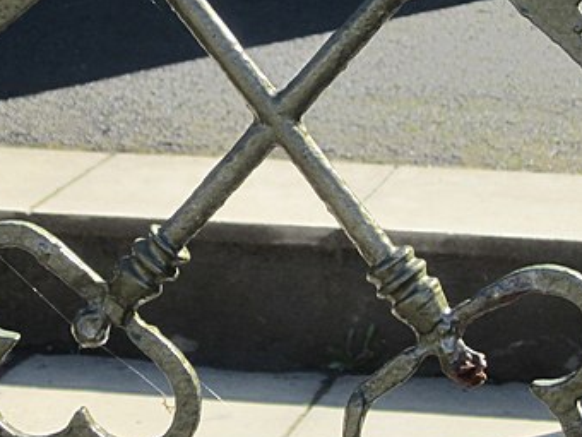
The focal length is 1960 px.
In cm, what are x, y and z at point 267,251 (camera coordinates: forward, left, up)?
(314, 4, -5)

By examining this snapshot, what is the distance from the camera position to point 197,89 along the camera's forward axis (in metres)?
4.32

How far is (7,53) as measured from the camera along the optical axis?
184 inches

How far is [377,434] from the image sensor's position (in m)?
2.89

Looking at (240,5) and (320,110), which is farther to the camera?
(240,5)

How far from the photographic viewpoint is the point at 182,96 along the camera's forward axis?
4.25 metres

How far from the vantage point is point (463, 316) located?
5.43 feet

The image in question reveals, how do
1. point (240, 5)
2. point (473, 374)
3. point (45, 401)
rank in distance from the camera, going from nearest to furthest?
point (473, 374), point (45, 401), point (240, 5)

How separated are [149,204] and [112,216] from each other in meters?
0.09

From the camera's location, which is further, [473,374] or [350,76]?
[350,76]

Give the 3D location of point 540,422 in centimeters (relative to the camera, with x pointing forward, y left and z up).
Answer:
(294, -37, -30)

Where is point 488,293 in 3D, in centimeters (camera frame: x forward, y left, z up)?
(162, -16, -6)

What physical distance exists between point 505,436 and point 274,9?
8.30ft

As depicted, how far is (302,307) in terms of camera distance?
3156mm

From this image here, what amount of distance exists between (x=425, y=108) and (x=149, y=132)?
0.62 meters

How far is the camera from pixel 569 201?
3.29m

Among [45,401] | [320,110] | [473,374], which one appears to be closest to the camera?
[473,374]

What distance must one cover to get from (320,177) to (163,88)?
266cm

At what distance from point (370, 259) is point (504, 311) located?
1.47m

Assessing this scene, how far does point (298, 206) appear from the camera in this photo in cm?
322

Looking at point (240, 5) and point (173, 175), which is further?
point (240, 5)

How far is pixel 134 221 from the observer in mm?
3149

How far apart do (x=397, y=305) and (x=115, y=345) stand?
1.56 m
